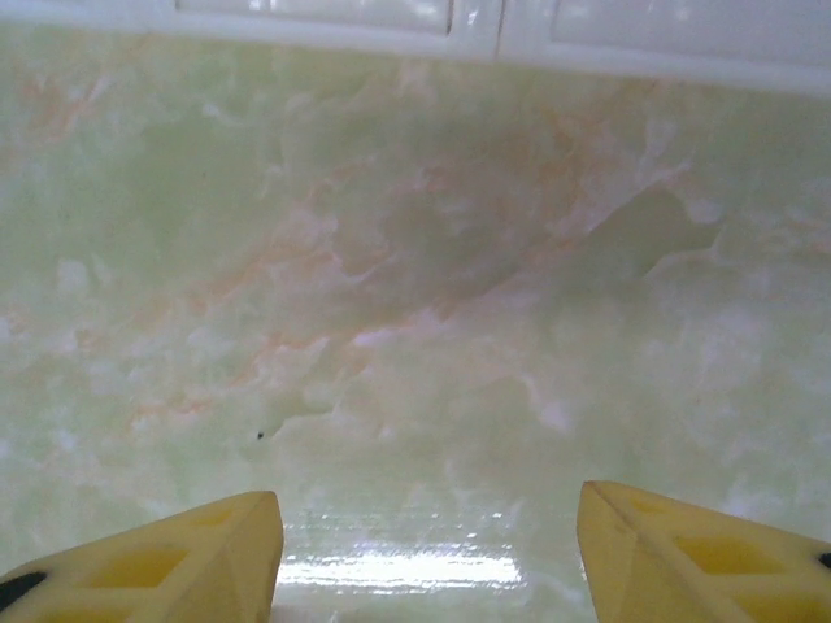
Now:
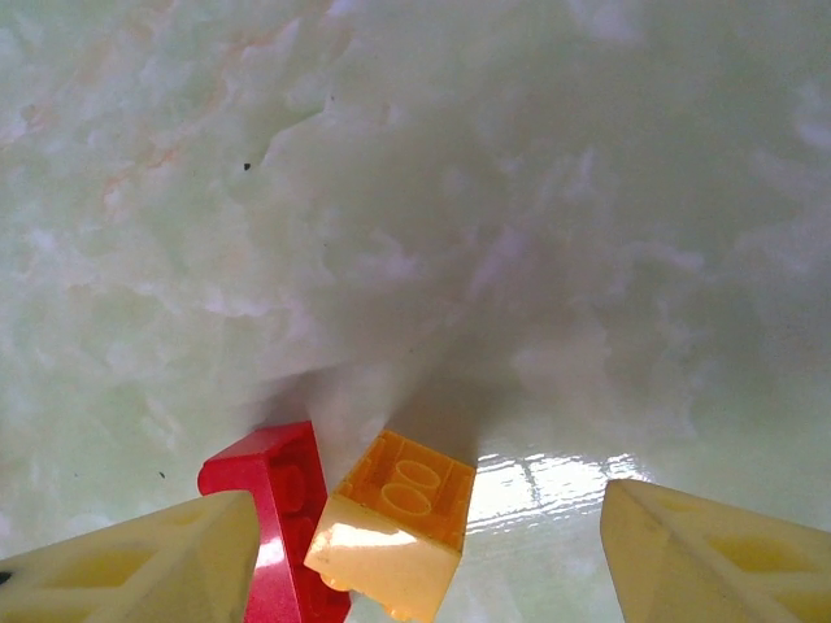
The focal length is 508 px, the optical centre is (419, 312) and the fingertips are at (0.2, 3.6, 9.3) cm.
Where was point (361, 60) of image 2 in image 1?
[370, 384]
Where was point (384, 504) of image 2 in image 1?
out of view
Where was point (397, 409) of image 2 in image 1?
out of view
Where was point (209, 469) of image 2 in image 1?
out of view
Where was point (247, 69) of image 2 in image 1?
[278, 362]
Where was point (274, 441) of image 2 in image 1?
out of view
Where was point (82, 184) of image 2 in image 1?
[114, 406]
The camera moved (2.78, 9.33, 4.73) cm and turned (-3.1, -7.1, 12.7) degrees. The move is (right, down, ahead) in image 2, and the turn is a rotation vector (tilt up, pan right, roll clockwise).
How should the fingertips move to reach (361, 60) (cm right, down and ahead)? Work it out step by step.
Same point in image 1: (370, 384)
Lens distortion: small
Corrected for the turn = (370, 384) rotated by (3.1, 7.1, -12.7) degrees = (447, 358)
Disparity in y = 358 - 60 = 298 px
Pixels from centre = 358 - 312 = 46 px
Depth = (focal length * move down - pixels from centre * move ahead) / disparity = (508 * 9.33 - 46 * 4.73) / 298 = (4739.64 - 217.58) / 298 = 4522.06 / 298 = 15.2 cm
Right of the camera = (x - centre x) * depth / focal length = (361 - 419) * 15.2 / 508 = -1.7 cm
Down from the camera = (y - centre y) * depth / focal length = (60 - 312) * 15.2 / 508 = -7.5 cm
Offset = (right, down, depth) - fingertips = (-1.7, -7.5, 15.2) - (0.2, 3.6, 9.3) = (-1.9, -11.1, 5.9) cm
Would closing now pinch that exact spot? no
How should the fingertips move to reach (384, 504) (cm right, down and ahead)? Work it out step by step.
Same point in image 1: out of view, so can't triangulate
Estimated depth ~ 11.9 cm
Right of the camera = (x - centre x) * depth / focal length = (384 - 419) * 11.9 / 508 = -0.8 cm
Down from the camera = (y - centre y) * depth / focal length = (504 - 312) * 11.9 / 508 = 4.5 cm
Offset = (right, down, depth) - fingertips = (-0.8, 4.5, 11.9) - (0.2, 3.6, 9.3) = (-1.0, 0.9, 2.6) cm
Would closing now pinch that exact spot? no
